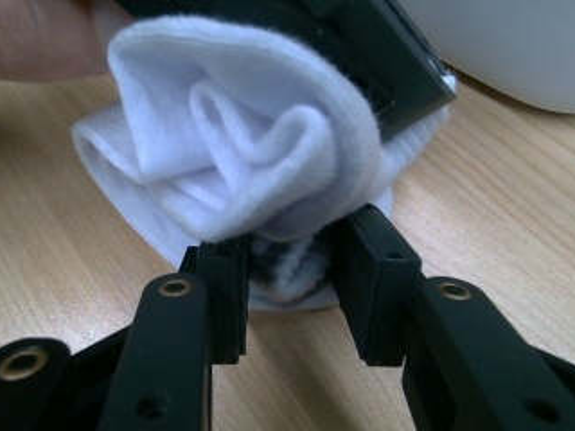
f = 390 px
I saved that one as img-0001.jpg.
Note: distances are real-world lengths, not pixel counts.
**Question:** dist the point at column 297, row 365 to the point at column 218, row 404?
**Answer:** Approximately 2.3cm.

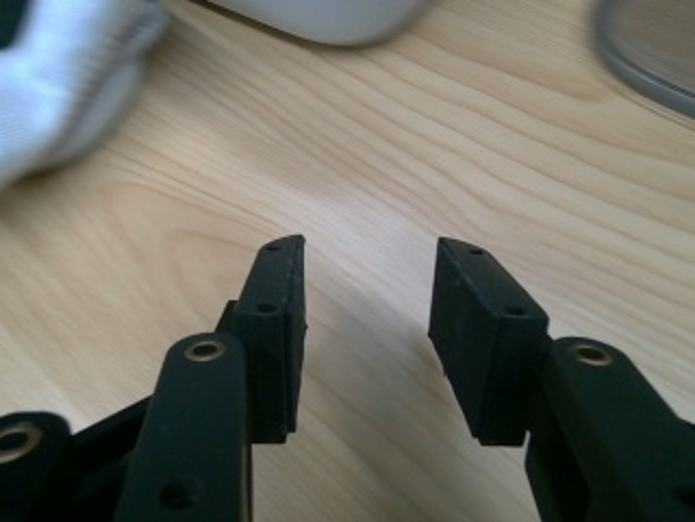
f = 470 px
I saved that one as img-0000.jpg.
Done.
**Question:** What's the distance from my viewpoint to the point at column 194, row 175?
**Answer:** Approximately 14.5cm.

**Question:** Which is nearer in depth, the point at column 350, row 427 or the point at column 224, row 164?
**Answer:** The point at column 350, row 427.

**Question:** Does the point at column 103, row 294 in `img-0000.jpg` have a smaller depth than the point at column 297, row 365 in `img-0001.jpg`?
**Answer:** No.

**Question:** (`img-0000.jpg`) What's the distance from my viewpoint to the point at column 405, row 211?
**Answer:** Approximately 13.7cm.

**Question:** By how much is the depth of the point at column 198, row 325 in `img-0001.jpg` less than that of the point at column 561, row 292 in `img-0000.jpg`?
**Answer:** 6.5cm.

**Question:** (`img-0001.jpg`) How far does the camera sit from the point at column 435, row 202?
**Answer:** Approximately 12.7cm.

